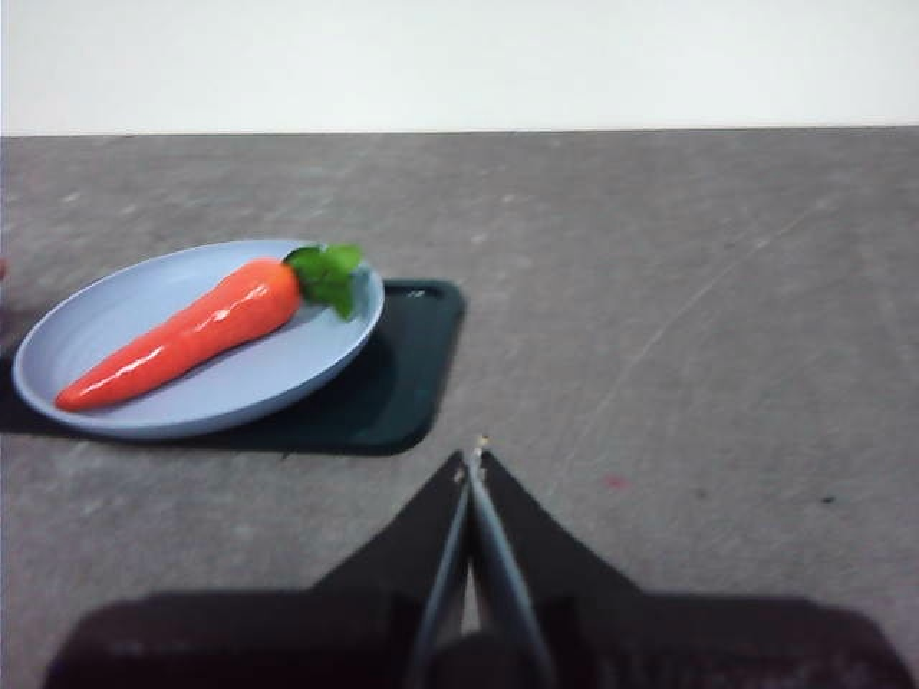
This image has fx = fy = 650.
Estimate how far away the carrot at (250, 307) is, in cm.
34.4
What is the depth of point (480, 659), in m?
0.10
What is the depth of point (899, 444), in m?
0.30
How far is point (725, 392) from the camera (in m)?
0.34
